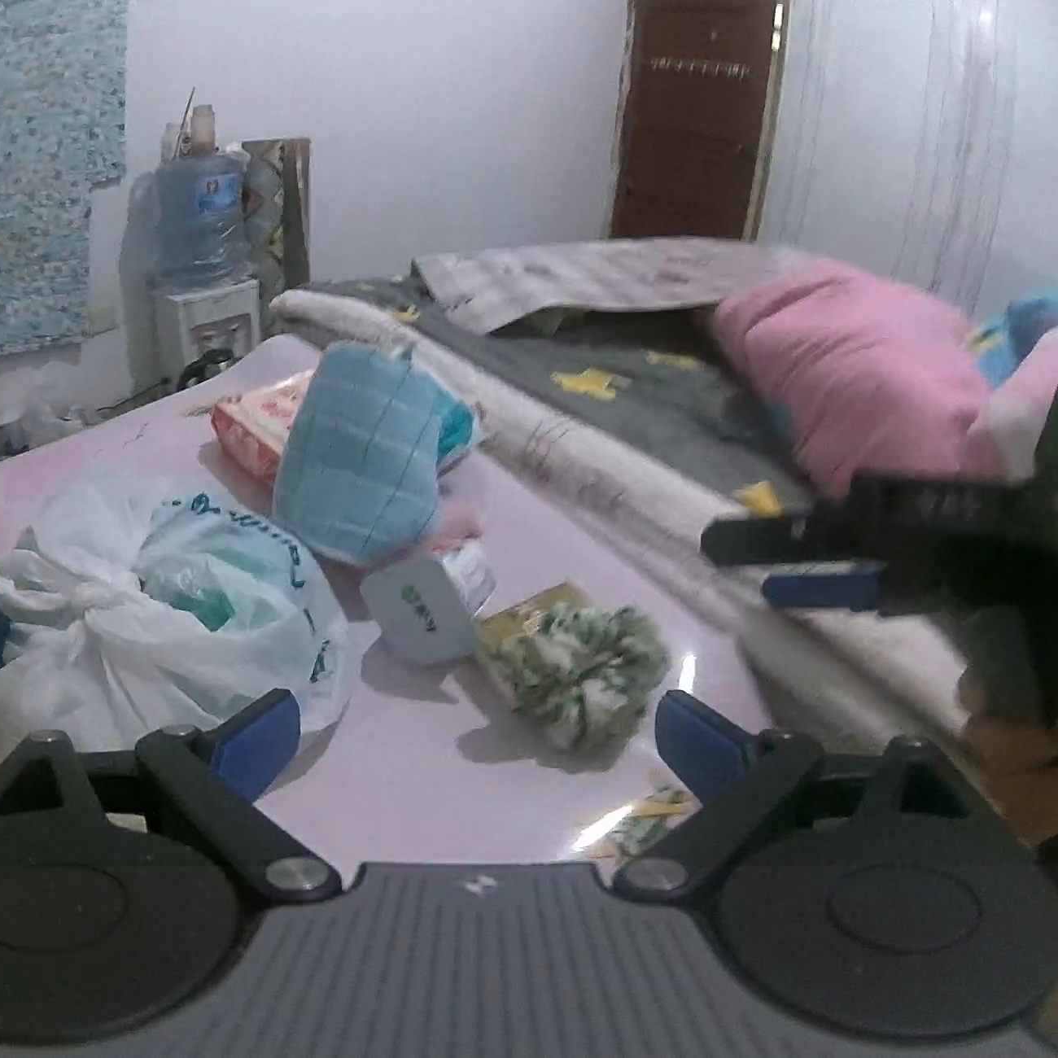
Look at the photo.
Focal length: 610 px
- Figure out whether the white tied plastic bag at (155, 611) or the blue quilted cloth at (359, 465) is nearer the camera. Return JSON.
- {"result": "white tied plastic bag"}
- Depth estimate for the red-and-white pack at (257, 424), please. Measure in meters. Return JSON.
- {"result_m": 0.475}
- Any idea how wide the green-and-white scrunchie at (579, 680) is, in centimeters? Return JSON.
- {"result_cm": 7.8}
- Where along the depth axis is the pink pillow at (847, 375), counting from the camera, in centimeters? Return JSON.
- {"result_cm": 45.1}
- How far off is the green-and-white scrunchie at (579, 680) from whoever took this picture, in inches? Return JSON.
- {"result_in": 11.8}
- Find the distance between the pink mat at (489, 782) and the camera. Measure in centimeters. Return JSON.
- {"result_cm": 29.7}
